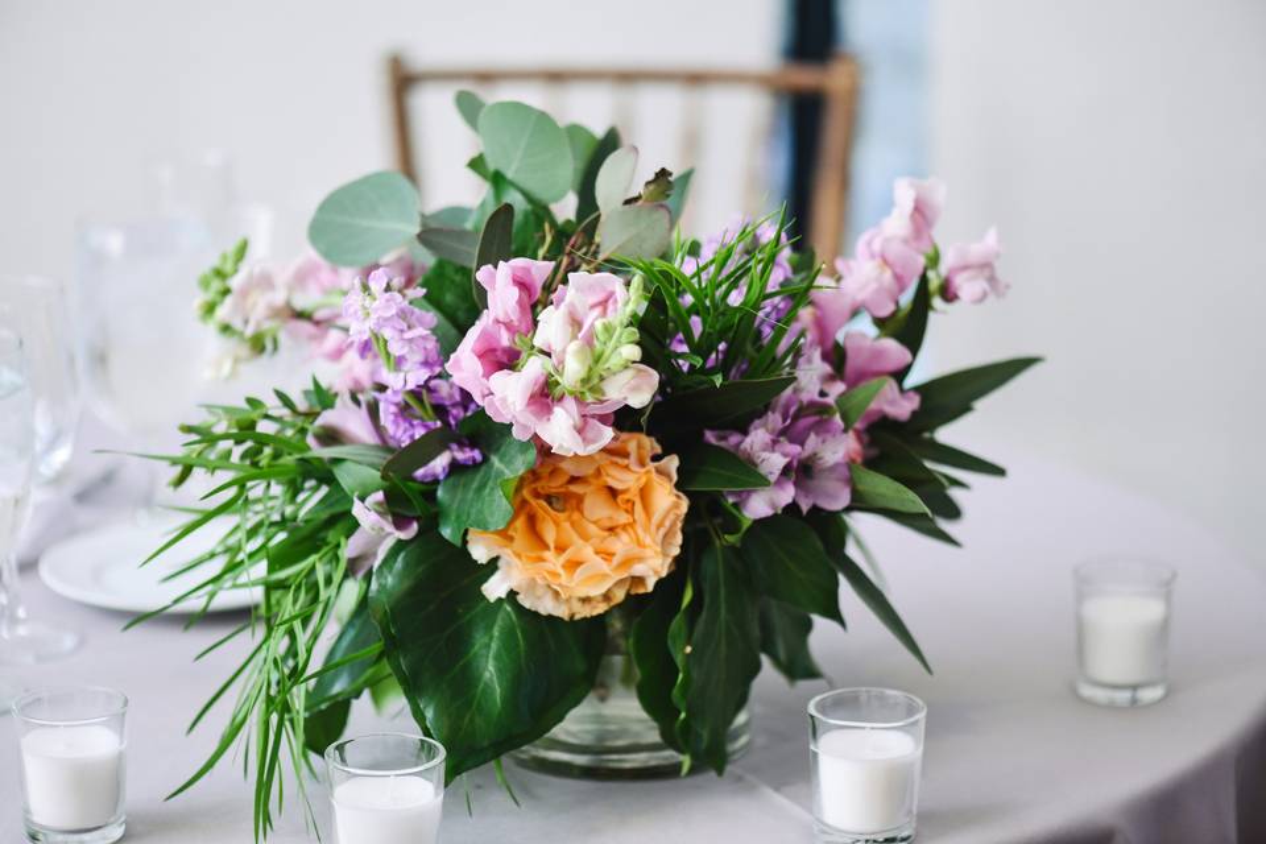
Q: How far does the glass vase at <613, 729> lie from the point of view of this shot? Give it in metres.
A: 1.044 m.
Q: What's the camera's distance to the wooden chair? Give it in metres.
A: 2.216 m.
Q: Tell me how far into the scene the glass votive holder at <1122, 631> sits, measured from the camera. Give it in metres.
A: 1.121 m.
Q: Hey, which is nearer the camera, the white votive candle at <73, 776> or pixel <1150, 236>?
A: The white votive candle at <73, 776>.
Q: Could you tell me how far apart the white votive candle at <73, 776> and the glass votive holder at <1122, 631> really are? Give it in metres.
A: 0.517 m.
